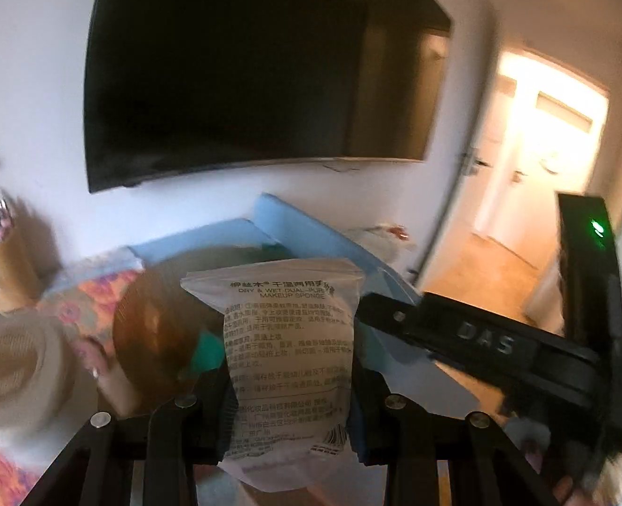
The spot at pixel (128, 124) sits 27.9 cm from the camera.
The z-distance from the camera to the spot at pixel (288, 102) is 43.4 cm.
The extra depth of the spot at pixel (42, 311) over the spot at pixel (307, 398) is 19.1 cm.
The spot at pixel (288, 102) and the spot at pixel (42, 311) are 50.4 cm apart.
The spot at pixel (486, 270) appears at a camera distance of 257.5 cm.
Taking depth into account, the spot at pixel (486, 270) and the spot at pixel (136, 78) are 308.7 cm apart.
